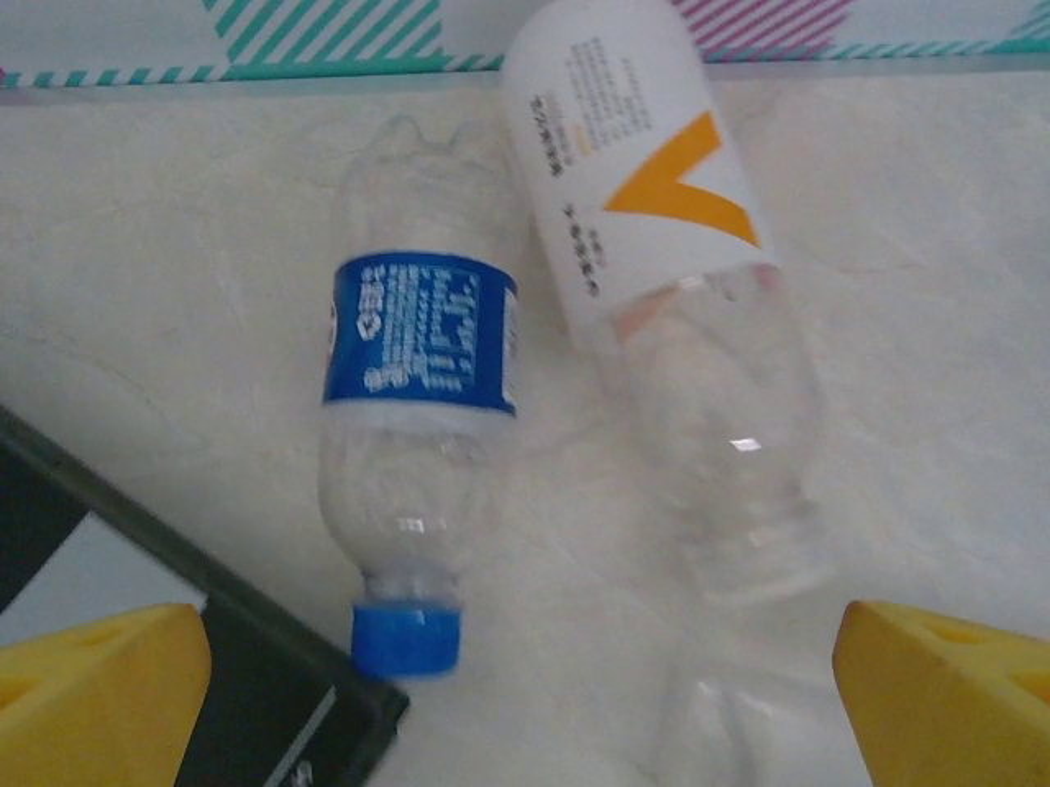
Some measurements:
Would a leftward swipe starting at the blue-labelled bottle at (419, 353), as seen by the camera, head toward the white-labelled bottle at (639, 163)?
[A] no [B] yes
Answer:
A
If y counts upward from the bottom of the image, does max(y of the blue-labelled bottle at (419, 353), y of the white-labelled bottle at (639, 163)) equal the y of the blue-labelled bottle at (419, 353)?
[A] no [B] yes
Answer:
A
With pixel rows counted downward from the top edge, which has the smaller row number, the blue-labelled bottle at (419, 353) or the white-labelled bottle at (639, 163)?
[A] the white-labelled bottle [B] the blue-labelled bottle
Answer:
A
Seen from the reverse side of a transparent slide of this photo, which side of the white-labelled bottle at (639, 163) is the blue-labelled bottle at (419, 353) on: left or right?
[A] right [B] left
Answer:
A
